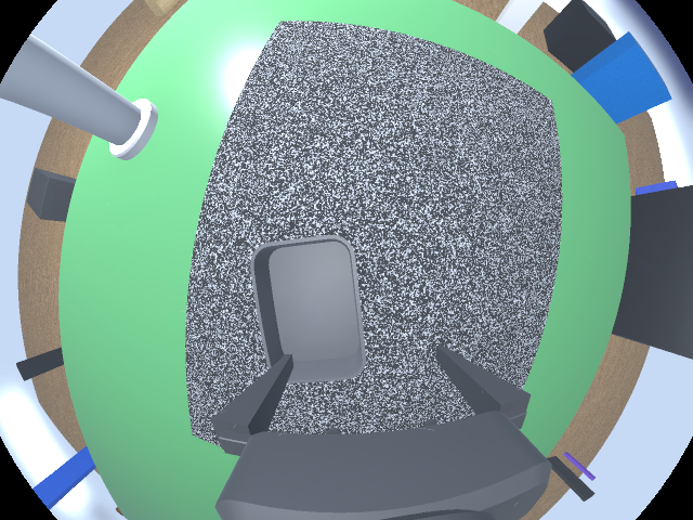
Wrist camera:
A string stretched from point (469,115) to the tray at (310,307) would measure 10.8 inches.
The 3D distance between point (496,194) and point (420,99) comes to 5.3 inches.
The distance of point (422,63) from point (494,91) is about 4.0 inches.
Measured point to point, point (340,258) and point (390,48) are 10.6 inches apart.
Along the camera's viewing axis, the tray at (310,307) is 8.7 inches out.
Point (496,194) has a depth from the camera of 8.8 inches.
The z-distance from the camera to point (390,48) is 8.5 inches.
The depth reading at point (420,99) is 8.6 inches.
